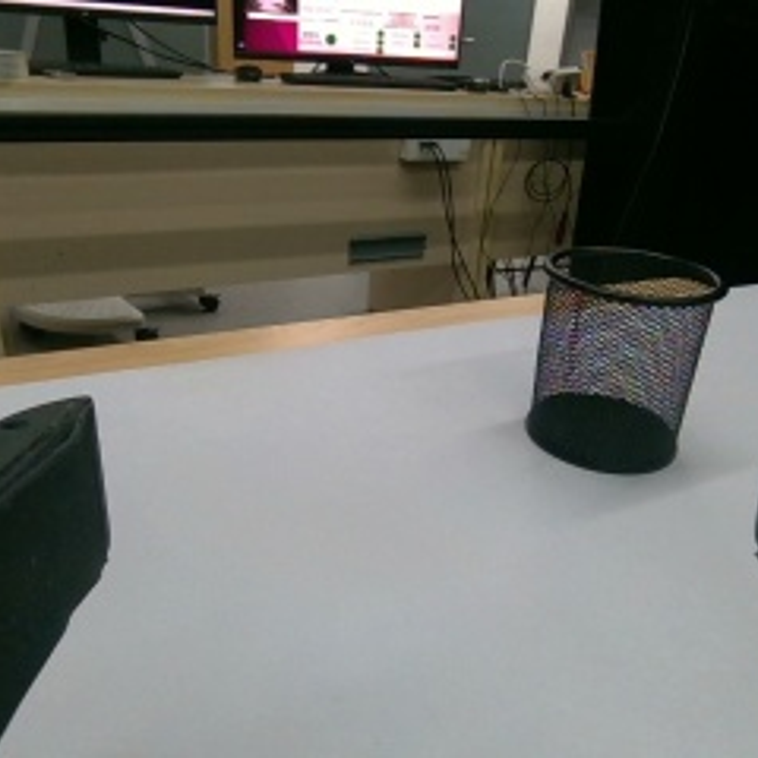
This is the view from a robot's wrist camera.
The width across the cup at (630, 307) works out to 77 millimeters.
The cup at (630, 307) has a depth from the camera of 320 millimeters.
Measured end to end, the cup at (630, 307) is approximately 126 millimeters.
